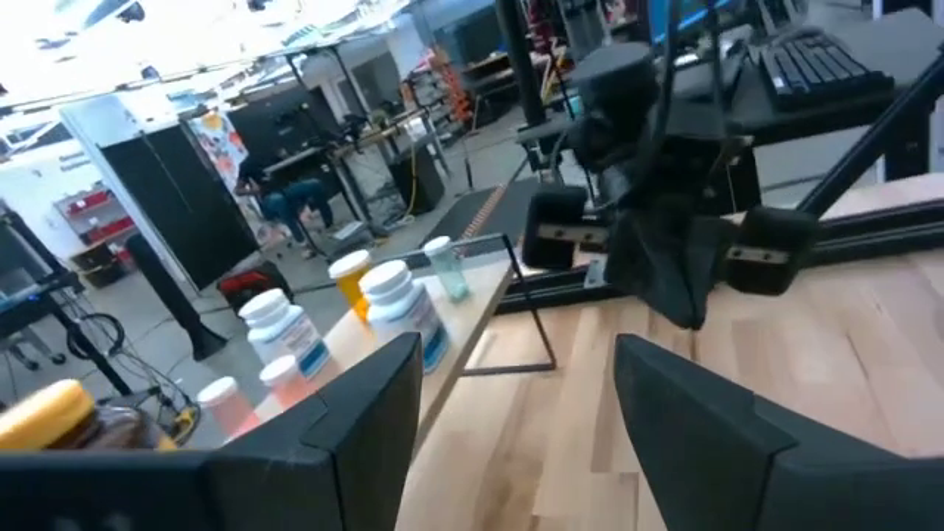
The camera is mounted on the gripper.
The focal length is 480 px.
Would a depth camera at this viewpoint give the white bottle seen at column 283, row 332 a greater depth reading than the yellow cap seen at column 50, row 412?
yes

With x set to the yellow cap seen at column 50, row 412's center column, would img[:, :x] contain the white bottle seen at column 283, row 332's center?
no

If this photo were printed on clear film and viewed from the front, would the white cap seen at column 221, row 390 be on the right or left of the yellow cap seen at column 50, row 412?
right

After a vertical cut through the gripper's center, which piece, left or right, should I keep to hold on to the white cap seen at column 221, row 390?
left

